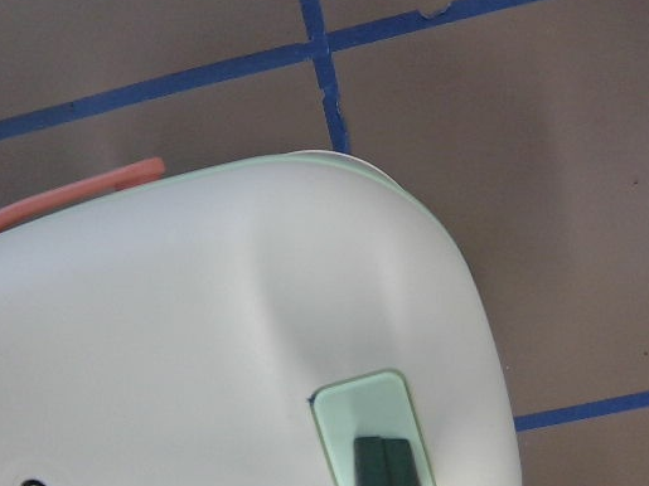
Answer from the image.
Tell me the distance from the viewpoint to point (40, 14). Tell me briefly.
Somewhere near 0.314 m.
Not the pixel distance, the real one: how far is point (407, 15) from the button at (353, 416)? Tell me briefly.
Around 0.226 m.
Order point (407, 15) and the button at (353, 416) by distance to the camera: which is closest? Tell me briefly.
The button at (353, 416) is closer.
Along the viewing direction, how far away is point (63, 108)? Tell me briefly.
0.324 m from the camera.
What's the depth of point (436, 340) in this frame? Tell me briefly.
Maybe 0.153 m.
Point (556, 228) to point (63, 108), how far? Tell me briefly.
Around 0.279 m, point to point.
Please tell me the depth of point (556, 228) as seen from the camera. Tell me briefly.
The camera is 0.320 m from point (556, 228).
